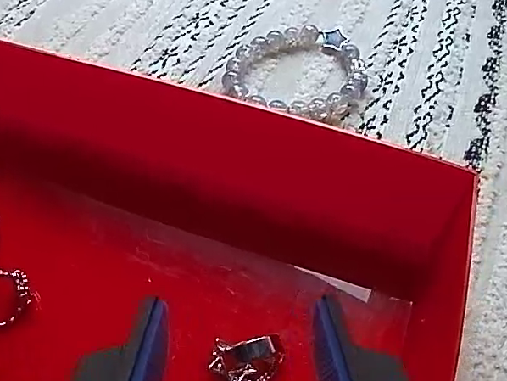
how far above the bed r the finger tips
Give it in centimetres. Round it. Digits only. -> 5
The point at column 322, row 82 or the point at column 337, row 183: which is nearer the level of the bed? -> point at column 322, row 82
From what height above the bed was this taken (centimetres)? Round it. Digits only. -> 18
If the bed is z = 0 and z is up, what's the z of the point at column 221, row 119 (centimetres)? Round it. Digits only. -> 5
